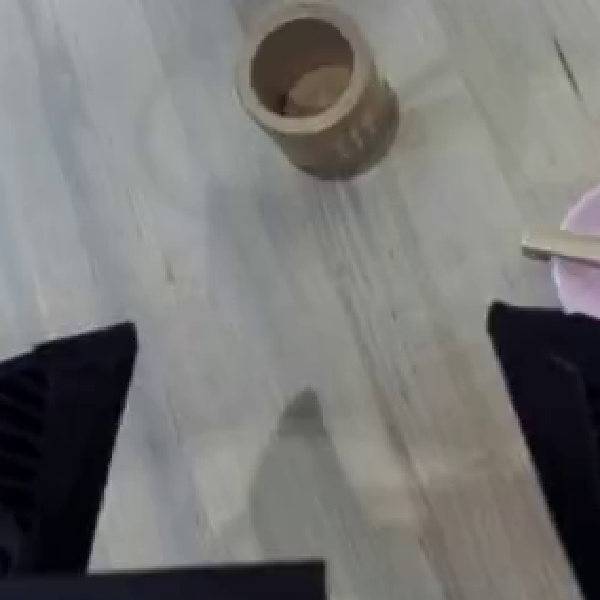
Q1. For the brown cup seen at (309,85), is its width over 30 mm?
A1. yes

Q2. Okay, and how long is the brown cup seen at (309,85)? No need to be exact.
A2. 80 mm or so.

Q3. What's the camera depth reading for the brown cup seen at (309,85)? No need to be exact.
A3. The camera is 359 mm from the brown cup seen at (309,85).

